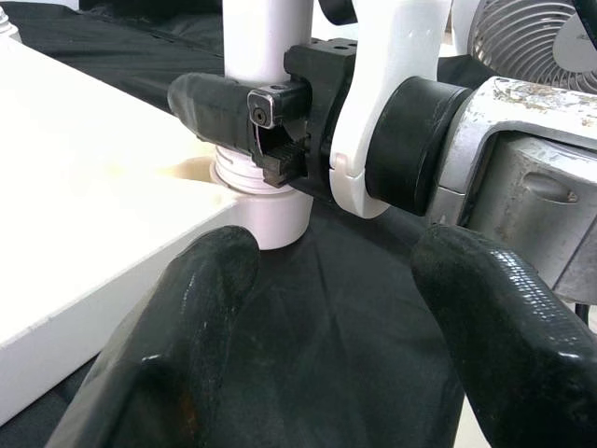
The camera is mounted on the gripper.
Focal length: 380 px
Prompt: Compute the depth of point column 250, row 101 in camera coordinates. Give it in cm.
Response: approx. 12 cm

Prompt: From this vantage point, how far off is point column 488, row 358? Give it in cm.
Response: approx. 7 cm

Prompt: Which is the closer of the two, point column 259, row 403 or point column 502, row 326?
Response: point column 502, row 326

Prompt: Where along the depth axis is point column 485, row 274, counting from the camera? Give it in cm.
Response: approx. 7 cm

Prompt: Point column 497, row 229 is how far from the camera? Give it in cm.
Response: approx. 10 cm

